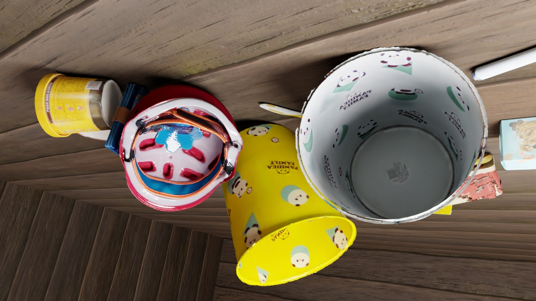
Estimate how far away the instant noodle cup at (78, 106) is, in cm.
71.4
